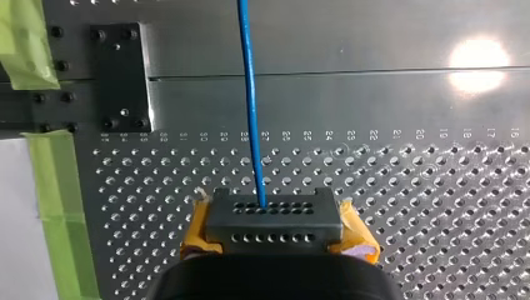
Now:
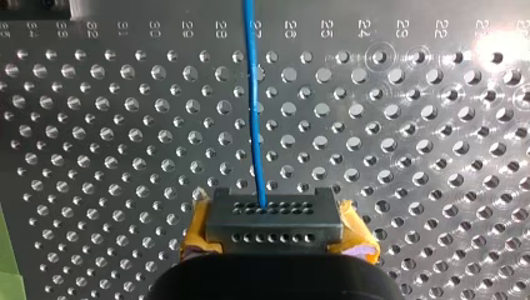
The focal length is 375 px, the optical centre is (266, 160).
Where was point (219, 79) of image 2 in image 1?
[243, 164]
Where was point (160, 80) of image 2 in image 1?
[206, 165]
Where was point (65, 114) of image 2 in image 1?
[142, 187]
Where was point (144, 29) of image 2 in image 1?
[197, 136]
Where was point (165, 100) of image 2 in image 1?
[208, 177]
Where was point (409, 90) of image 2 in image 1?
[358, 169]
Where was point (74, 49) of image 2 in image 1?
[151, 148]
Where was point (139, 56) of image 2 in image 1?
[193, 152]
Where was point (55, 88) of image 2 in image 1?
[136, 171]
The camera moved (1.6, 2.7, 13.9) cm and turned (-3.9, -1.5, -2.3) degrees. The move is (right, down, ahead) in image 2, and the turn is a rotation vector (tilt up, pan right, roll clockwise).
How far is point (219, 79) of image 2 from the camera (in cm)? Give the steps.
Same point in image 1: (243, 164)
Lens distortion: small
With the camera's turn undone = (243, 164) rotated by (3.9, 1.5, 2.3) degrees = (253, 138)
Shift in y = 138 - 79 = 59 px
Pixels from centre = 138 - 160 = -22 px
Depth = (focal length * move down - pixels from centre * move ahead) / shift = (375 * 2.7 - (-22) * 13.9) / 59 = (1012.5 - (-305.8)) / 59 = 1318.3 / 59 = 22.3 cm
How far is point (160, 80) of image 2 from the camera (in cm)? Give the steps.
Same point in image 1: (206, 165)
Lens distortion: small
With the camera's turn undone = (206, 165) rotated by (3.9, 1.5, 2.3) degrees = (216, 137)
Shift in y = 137 - 80 = 57 px
Pixels from centre = 137 - 160 = -23 px
Depth = (focal length * move down - pixels from centre * move ahead) / shift = (375 * 2.7 - (-23) * 13.9) / 57 = (1012.5 - (-319.7)) / 57 = 1332.2 / 57 = 23.4 cm
